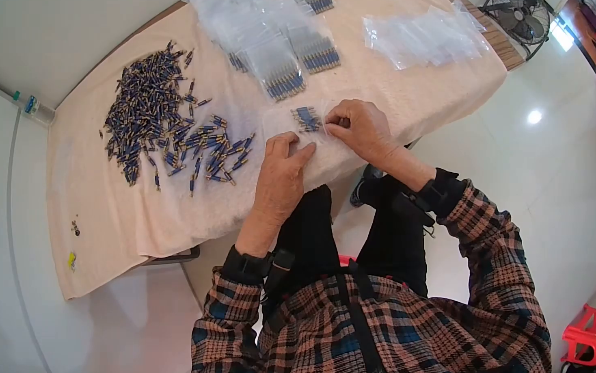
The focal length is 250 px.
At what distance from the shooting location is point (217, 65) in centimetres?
45.7

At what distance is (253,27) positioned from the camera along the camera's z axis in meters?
0.390

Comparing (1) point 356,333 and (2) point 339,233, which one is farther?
(2) point 339,233

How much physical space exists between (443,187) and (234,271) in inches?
12.42

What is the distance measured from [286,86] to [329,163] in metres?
0.158

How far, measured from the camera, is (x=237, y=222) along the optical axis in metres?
0.404

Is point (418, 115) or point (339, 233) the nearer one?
point (418, 115)

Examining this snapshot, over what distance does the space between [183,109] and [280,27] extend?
0.250m

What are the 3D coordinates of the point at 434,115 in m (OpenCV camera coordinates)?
(0.246, -0.125, 0.387)

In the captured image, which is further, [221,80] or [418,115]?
[221,80]

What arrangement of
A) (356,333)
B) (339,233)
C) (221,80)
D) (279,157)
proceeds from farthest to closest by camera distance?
(339,233) > (221,80) > (279,157) > (356,333)

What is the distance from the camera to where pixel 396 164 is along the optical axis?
0.320 meters

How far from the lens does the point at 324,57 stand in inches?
16.40

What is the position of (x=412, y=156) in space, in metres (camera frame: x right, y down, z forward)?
(0.161, -0.041, 0.323)

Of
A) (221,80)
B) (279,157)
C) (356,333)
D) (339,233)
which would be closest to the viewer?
(356,333)

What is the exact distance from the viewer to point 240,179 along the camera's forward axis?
1.324 ft

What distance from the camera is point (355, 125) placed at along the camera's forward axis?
33.1cm

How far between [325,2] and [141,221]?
0.596 meters

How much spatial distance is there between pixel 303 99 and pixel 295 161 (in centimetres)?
13.1

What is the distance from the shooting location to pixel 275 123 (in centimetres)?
41.0

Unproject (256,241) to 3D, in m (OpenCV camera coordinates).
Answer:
(-0.059, 0.079, 0.346)

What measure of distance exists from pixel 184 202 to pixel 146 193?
98 millimetres

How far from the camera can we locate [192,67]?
0.470m
